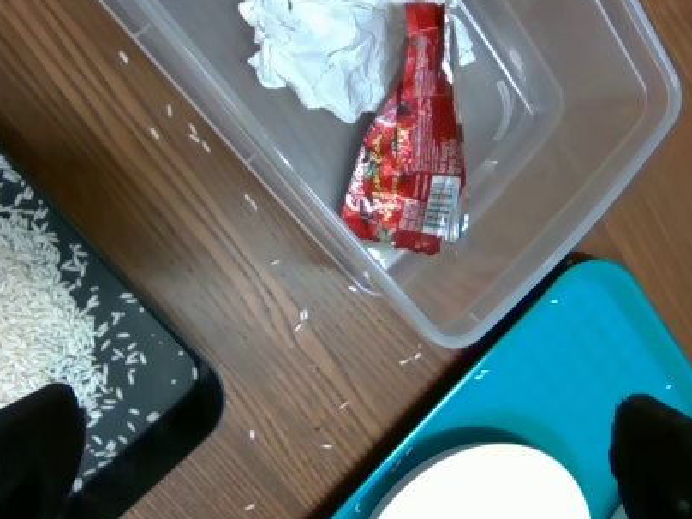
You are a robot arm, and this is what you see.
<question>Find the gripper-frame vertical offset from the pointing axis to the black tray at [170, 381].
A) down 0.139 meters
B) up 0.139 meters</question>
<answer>A</answer>
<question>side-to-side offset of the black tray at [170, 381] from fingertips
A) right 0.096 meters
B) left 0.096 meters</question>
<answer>B</answer>
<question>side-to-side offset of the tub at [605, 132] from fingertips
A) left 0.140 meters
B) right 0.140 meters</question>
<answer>B</answer>
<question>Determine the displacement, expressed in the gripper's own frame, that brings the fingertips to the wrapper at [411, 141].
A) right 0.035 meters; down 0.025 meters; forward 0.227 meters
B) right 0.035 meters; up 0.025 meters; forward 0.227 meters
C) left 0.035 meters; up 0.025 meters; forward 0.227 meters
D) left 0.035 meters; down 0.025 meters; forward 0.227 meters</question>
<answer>A</answer>
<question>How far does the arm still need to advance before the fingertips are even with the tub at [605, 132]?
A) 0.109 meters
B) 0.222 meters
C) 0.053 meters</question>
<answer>B</answer>
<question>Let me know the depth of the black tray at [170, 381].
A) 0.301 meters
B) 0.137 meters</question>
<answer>A</answer>
